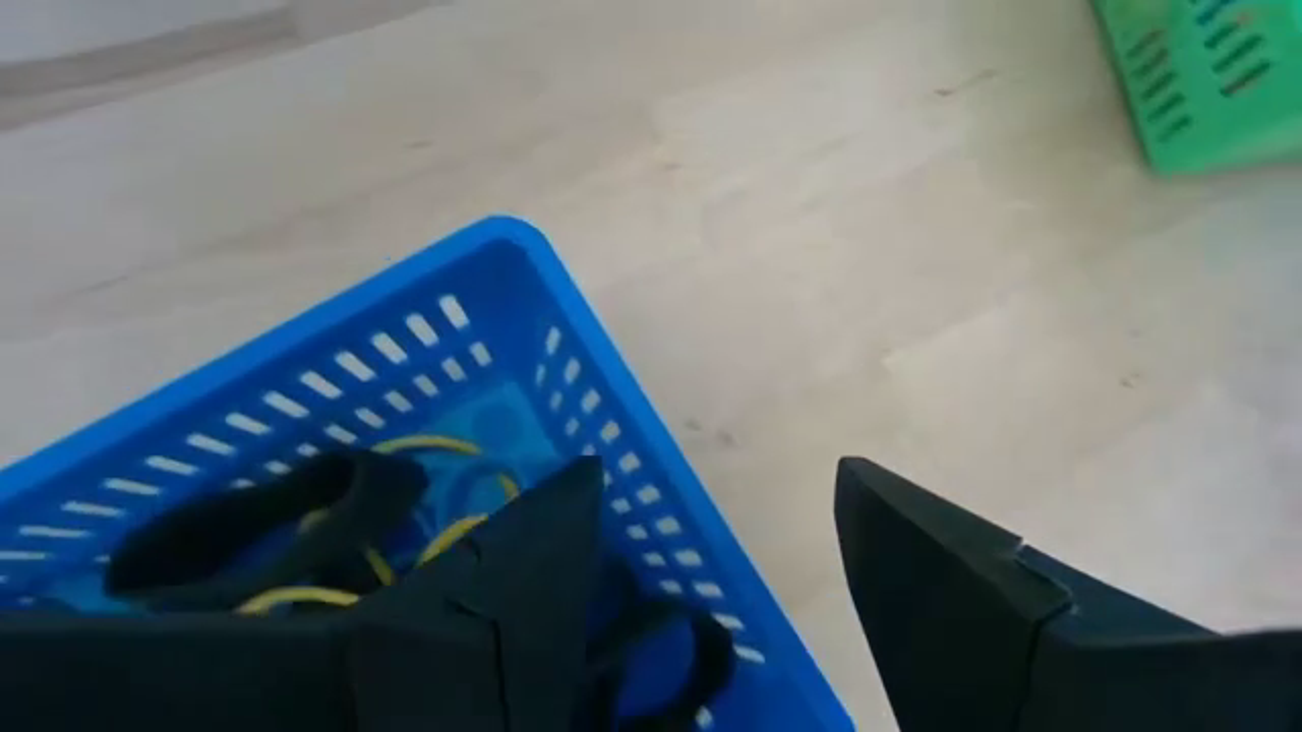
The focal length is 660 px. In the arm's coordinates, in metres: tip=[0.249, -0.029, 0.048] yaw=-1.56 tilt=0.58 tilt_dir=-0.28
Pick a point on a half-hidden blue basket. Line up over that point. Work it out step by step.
Half-hidden blue basket: pixel (458, 348)
Going straight down, the gripper lands at: (716, 487)
Gap right in the picture ~ -0.047 m
Gap up in the picture ~ 0.031 m
Picture right, in the arm's axes = (cos(yaw), sin(yaw)) = (cos(-1.56), sin(-1.56)) = (0.011, -1.000)
Picture up, in the arm's axes = (-sin(yaw), cos(yaw)) = (1.000, 0.011)
Move = gap right * picture right + gap up * picture up = -0.047 * (0.011, -1.000) + 0.031 * (1.000, 0.011) = (0.030, 0.047) m
New position = tip + move = (0.249, -0.029) + (0.030, 0.047) = (0.279, 0.018) m
Distance to move = sqrt(0.030**2 + 0.047**2) = 0.056 m
Lined up to begin with (within 0.02 m)? 0.056 >= 0.02, so no
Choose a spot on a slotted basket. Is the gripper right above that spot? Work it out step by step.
Slotted basket: pixel (1205, 51)
Going straight down, the gripper lands at: (716, 487)
Gap right in the picture ~ 0.143 m
Gap up in the picture ~ 0.115 m
Picture right, in the arm's axes = (cos(yaw), sin(yaw)) = (cos(-1.56), sin(-1.56)) = (0.011, -1.000)
Picture up, in the arm's axes = (-sin(yaw), cos(yaw)) = (1.000, 0.011)
Move = gap right * picture right + gap up * picture up = 0.143 * (0.011, -1.000) + 0.115 * (1.000, 0.011) = (0.117, -0.142) m
New position = tip + move = (0.249, -0.029) + (0.117, -0.142) = (0.366, -0.171) m
Distance to move = sqrt(0.117**2 + (-0.142)**2) = 0.184 m
Lined up (within 0.02 m)? 0.184 >= 0.02, so no
